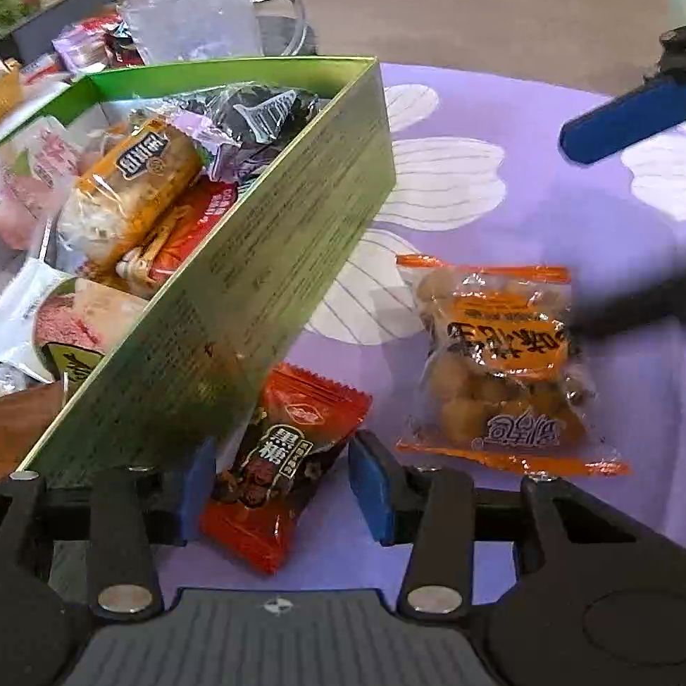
Sorting the red packet at (303, 420) and the orange nut packet at (507, 395) by pixel x in ascending order, which comes first, the orange nut packet at (507, 395) or the red packet at (303, 420)?
[A] the red packet
[B] the orange nut packet
[A]
For someone standing opposite the camera and facing it, is the orange nut packet at (507, 395) to their right or left of the red packet at (303, 420)?
[A] left
[B] right
[A]
Hit the green box at (190, 366) from its left side, as seen in the image: would it move toward the picture's middle?
[A] yes
[B] no
[A]
